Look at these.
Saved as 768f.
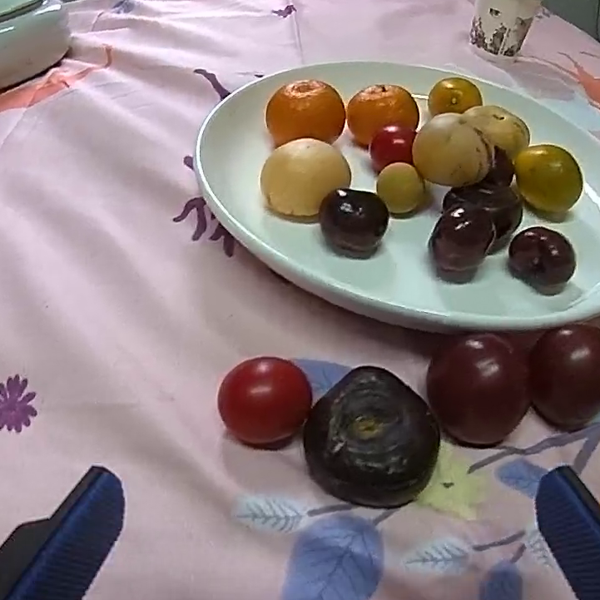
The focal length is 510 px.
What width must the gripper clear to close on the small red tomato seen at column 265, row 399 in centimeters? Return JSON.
{"value_cm": 3.2}
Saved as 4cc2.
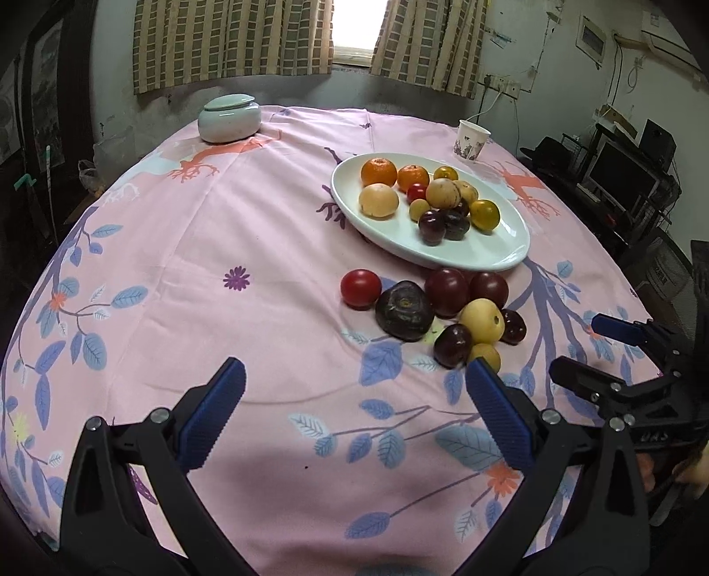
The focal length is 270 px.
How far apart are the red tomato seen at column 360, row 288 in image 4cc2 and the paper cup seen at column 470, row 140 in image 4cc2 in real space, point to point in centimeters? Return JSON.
{"value_cm": 46.4}
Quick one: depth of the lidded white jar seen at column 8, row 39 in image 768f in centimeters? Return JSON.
{"value_cm": 35.9}
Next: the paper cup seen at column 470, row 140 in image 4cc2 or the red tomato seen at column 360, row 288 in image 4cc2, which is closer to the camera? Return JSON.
{"value": "red tomato"}
